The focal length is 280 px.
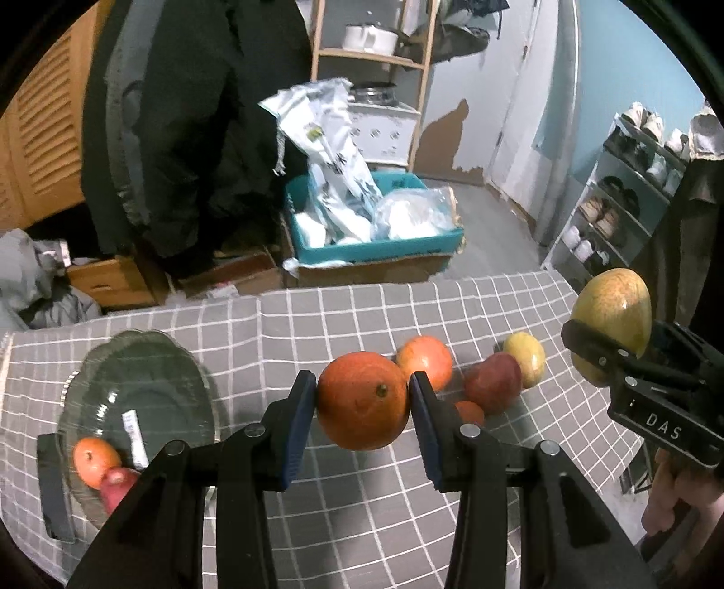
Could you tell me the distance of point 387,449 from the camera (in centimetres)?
26.3

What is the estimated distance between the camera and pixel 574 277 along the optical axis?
1.05 meters

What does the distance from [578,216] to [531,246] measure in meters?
0.41

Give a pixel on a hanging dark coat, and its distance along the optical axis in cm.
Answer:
[190,127], 32.8 cm

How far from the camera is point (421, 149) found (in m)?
1.48

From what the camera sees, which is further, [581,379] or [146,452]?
[581,379]

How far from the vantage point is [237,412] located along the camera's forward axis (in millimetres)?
252

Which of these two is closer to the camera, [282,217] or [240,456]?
[240,456]

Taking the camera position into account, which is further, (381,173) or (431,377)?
(381,173)

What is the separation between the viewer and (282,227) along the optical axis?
0.57 metres

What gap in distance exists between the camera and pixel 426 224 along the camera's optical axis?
0.57 metres

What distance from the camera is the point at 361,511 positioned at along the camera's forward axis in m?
0.21

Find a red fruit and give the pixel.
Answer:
(119, 492)

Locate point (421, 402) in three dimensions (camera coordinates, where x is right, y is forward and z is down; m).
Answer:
(0.021, 0.092, 0.034)

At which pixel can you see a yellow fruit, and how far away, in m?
(525, 360), 0.301 m

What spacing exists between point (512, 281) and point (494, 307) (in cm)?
7.8

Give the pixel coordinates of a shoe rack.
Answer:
(625, 190)

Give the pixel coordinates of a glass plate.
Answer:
(136, 372)

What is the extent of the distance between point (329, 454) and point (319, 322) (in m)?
0.16

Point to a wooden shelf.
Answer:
(350,54)

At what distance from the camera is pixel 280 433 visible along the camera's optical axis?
7.2 centimetres

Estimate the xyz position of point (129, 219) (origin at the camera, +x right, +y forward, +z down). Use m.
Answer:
(-0.491, 0.418, -0.183)

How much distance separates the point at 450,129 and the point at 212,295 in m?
1.60
